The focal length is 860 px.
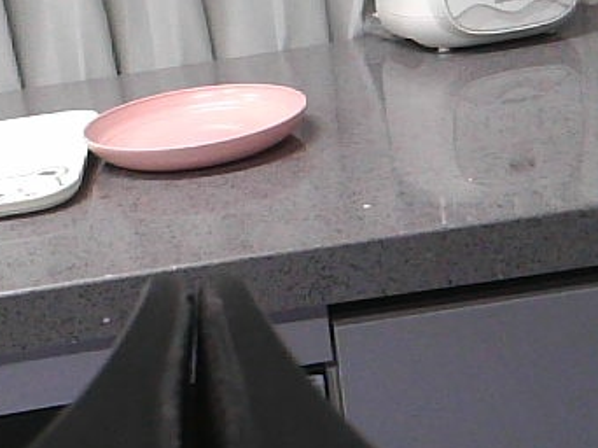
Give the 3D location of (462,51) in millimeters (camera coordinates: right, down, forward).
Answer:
(182, -194, 985)

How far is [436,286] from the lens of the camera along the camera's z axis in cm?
55.0

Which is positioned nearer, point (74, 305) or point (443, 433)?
point (74, 305)

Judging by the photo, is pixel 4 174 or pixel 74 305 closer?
pixel 74 305

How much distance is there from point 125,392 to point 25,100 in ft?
3.283

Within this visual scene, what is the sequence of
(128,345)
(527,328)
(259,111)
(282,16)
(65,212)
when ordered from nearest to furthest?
1. (128,345)
2. (527,328)
3. (65,212)
4. (259,111)
5. (282,16)

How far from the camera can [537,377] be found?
59.7 cm

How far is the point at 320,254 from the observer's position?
531 millimetres

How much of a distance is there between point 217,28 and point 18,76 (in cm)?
27.2

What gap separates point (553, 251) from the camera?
0.553 metres

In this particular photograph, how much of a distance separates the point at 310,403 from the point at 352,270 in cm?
45.2

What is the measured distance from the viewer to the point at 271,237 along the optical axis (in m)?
0.549

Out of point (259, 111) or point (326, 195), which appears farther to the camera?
point (259, 111)

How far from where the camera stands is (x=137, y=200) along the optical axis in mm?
637

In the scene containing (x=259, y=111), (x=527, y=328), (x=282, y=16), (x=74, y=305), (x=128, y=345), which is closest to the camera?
(x=128, y=345)

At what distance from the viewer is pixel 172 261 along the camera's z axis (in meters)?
0.530

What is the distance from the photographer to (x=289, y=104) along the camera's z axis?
0.761 m

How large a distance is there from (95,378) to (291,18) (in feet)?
3.511

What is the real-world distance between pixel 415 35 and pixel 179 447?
949 mm

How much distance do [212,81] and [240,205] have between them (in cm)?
43.2

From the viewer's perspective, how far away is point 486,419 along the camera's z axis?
60.4 centimetres

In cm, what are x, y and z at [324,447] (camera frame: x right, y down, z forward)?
(0.2, 1.9, 8.0)

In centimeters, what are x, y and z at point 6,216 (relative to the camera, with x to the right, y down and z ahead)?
(-21.9, -0.5, 63.4)
